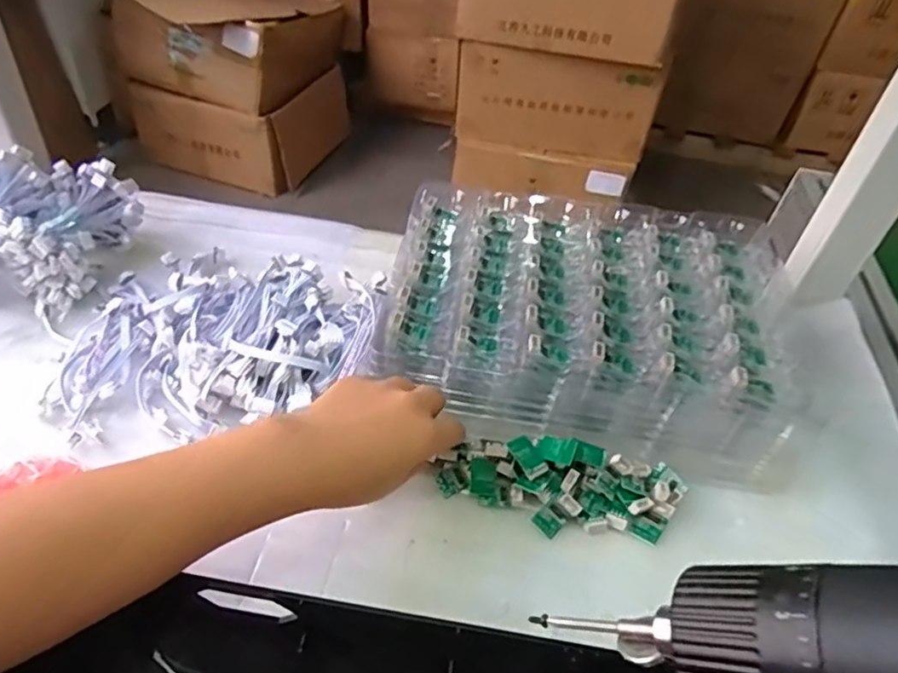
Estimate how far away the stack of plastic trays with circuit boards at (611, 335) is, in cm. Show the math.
Edge pixels: (375, 346), (797, 394)
True size ≈ 31.1 cm
Size in pixels = √((797 - 375)² + (394 - 346)²) = 425 px
Focal length ≈ 630 px
Depth = focal length · true size / size in pixels = 630 · 31.1 / 425 = 46.1 cm
